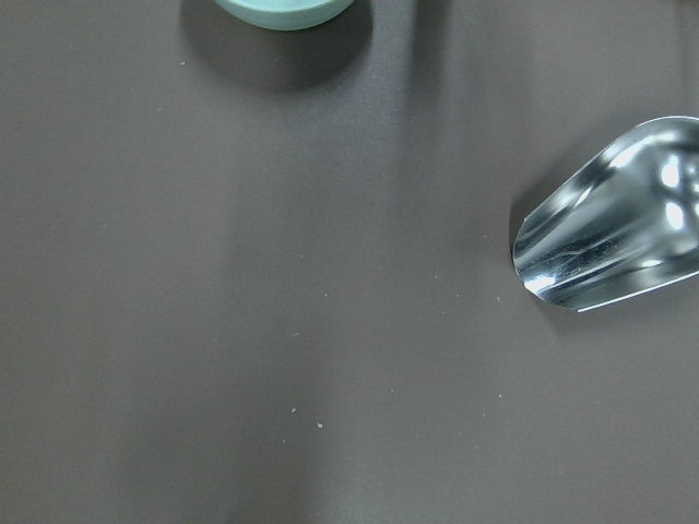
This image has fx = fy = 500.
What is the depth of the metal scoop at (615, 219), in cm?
31.7
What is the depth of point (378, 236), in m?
0.341
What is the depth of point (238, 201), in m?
0.340
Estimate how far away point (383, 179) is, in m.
0.346
